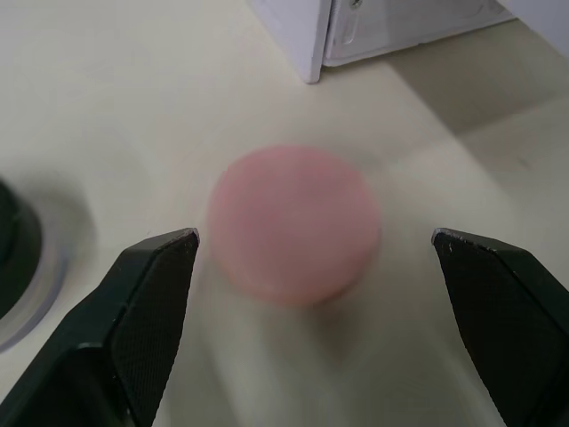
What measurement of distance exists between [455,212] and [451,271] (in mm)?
39

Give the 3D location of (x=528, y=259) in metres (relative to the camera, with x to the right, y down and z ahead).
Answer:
(0.051, 0.010, 0.071)

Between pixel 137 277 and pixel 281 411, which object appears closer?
pixel 137 277

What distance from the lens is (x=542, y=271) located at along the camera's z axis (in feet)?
0.22

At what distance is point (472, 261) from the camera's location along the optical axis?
8.1 centimetres

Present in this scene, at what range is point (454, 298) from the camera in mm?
91

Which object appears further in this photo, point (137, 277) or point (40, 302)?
point (40, 302)

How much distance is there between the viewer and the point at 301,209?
0.11 meters

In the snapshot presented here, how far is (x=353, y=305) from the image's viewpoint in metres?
0.10

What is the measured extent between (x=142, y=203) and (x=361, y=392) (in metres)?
0.09

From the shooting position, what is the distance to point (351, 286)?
0.337ft

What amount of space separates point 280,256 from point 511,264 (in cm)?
5.7

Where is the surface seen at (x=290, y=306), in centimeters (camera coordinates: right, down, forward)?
(0.2, 2.7, 10.0)

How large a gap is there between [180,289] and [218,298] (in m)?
0.01

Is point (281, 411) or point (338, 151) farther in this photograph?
point (338, 151)

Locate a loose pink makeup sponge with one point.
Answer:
(292,224)

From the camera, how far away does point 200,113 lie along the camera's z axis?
0.14 m

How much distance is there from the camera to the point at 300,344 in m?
0.10
